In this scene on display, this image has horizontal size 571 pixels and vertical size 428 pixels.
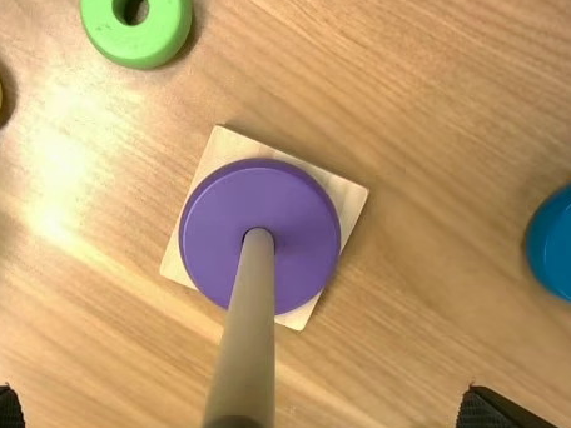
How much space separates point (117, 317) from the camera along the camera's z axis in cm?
27.6

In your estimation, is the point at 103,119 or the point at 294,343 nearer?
the point at 103,119

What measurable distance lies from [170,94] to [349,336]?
6.56 inches

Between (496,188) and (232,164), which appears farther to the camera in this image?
(496,188)

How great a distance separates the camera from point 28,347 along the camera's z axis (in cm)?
27.9

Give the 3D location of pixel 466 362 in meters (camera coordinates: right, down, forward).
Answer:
(0.104, 0.086, 0.287)

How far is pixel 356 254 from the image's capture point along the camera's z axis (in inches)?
10.68

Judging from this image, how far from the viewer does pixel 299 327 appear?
0.850 feet

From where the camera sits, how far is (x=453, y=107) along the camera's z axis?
0.256 m

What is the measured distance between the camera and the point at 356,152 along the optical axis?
259 millimetres

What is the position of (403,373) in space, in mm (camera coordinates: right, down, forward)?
(69, 94, 287)

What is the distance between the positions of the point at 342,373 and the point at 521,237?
0.407ft

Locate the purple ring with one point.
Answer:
(214, 229)

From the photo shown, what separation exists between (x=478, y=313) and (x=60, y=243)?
0.786ft

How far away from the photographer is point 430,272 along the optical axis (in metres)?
0.274

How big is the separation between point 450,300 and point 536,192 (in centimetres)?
7.2

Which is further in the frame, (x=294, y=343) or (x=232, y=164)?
(x=294, y=343)

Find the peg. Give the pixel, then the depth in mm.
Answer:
(243,362), 104 mm

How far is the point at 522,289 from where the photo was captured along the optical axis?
0.278 m

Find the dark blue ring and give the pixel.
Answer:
(565, 242)
